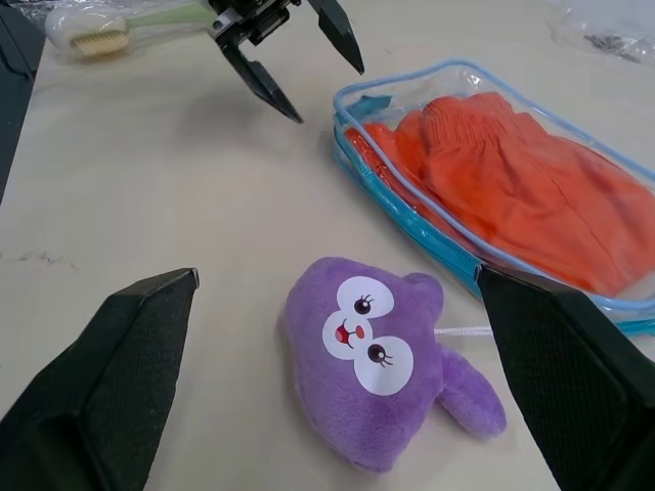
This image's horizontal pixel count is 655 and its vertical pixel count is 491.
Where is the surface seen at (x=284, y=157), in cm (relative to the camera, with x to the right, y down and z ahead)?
(-3.0, -7.4, 33.9)

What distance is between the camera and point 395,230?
284 millimetres

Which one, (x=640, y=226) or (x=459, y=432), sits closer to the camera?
(x=459, y=432)

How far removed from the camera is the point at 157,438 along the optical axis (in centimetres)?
7.6

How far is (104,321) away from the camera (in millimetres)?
68

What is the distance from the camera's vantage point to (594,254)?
0.249m

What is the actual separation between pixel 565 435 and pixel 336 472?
0.131 m

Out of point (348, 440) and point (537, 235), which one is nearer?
point (348, 440)

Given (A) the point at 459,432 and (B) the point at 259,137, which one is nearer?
(A) the point at 459,432

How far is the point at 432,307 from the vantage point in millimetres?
194

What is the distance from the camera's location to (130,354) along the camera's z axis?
0.066 m

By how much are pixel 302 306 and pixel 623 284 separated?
7.80 inches

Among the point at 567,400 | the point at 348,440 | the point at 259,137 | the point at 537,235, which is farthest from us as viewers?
the point at 259,137

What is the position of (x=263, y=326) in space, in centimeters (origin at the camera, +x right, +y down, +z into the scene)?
(-3.2, 4.6, 22.5)

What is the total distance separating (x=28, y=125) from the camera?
372 mm

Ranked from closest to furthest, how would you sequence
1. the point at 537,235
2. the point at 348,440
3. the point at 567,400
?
the point at 567,400, the point at 348,440, the point at 537,235

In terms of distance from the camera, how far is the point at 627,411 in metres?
0.055

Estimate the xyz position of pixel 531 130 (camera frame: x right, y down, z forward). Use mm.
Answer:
(171, -92, 321)

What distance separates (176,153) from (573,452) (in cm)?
33.8

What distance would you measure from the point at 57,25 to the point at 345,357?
423mm

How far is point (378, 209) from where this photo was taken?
299 mm

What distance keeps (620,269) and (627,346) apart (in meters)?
0.229

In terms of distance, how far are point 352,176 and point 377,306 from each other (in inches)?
6.36
